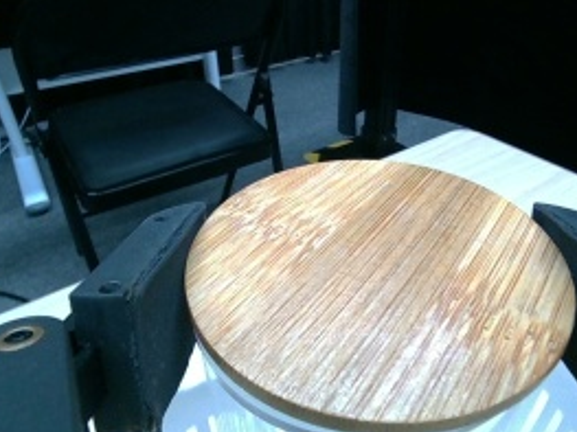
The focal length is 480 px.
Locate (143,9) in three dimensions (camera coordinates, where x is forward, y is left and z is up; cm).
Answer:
(72.8, 21.6, 31.0)

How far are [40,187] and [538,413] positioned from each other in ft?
5.389

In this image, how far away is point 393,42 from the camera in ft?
3.923

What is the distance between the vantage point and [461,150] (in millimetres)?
487

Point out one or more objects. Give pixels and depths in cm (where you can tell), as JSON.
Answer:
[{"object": "black folding chair", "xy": [148, 121], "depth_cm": 102.3}, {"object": "round wooden lid", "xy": [378, 286]}]

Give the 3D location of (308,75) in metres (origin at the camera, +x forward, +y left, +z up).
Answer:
(2.447, -0.106, 0.724)

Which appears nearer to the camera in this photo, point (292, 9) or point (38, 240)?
point (38, 240)

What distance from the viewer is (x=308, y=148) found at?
1799 millimetres

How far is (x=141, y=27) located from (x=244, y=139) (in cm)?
28.6

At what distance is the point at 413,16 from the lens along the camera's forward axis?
1.152 metres

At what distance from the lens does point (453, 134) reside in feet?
1.691

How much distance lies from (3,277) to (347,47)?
1.080 m

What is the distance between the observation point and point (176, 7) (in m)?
0.754

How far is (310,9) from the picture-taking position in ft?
7.908

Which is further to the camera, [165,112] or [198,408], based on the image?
[165,112]

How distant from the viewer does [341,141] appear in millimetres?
1831

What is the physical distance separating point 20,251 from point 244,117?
30.81 inches

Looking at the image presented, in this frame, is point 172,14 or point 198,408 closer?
point 198,408
